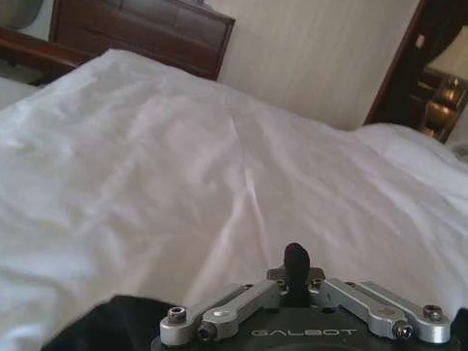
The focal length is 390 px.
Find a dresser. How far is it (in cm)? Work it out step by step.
Pixel: (135, 18)
Endpoints: (54, 1), (229, 37)
Apparent size = √((229 - 54)² + (37 - 1)²) = 179 px
Physical size ≈ 115.8 cm
Distance = focal length × physical size / apparent size = 390 × 115.8 / 179 = 252.3 cm
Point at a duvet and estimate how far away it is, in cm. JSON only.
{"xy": [203, 172], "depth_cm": 63.1}
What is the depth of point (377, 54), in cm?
358.0
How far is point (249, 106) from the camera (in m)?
1.257
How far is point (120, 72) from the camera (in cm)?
107.9
